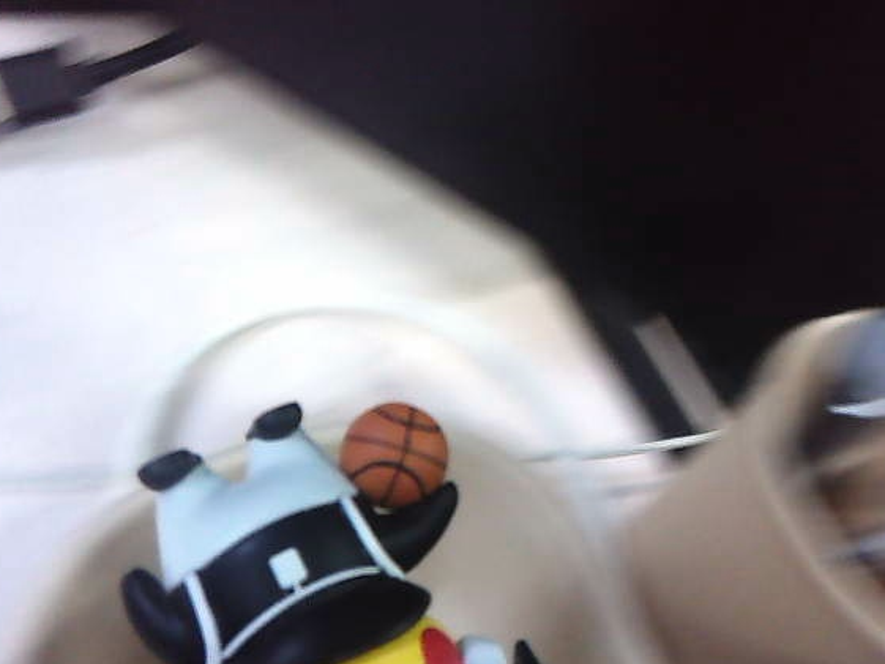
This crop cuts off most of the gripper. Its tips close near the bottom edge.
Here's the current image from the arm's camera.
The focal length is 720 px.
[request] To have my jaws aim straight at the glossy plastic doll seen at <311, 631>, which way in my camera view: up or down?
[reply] Up, in the camera frame.
